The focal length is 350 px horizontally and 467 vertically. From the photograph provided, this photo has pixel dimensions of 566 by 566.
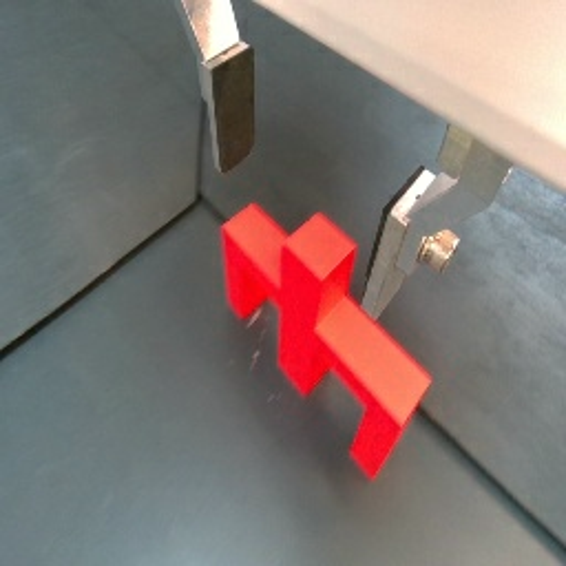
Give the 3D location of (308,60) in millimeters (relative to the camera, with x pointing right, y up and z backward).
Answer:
(29, 150, -306)

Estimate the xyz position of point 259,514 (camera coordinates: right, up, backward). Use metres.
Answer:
(-0.011, -0.111, -0.222)

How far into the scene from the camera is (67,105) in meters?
0.29

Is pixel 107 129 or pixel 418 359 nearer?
pixel 418 359

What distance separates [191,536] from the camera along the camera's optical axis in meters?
0.21

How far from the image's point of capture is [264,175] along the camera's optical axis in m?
0.32

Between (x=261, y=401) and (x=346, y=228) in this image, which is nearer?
(x=261, y=401)

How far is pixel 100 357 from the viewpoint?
0.28m

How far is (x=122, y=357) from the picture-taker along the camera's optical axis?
0.905 ft

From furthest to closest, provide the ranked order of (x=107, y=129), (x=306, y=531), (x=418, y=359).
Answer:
(x=107, y=129)
(x=418, y=359)
(x=306, y=531)

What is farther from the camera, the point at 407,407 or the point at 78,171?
the point at 78,171

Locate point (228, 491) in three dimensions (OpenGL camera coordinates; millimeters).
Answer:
(-31, -102, -228)

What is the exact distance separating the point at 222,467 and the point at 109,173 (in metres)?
0.22

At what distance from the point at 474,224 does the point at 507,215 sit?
2.0cm

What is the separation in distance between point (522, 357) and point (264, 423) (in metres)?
0.18

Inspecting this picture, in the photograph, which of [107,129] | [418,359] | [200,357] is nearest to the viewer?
[418,359]

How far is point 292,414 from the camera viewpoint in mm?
256

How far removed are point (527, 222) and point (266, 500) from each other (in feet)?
0.72

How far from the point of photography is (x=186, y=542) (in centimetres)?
21.2

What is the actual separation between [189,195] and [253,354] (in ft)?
0.50

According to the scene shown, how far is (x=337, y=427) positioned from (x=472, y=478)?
0.309 ft

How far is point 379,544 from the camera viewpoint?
0.705ft

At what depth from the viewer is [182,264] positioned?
326mm
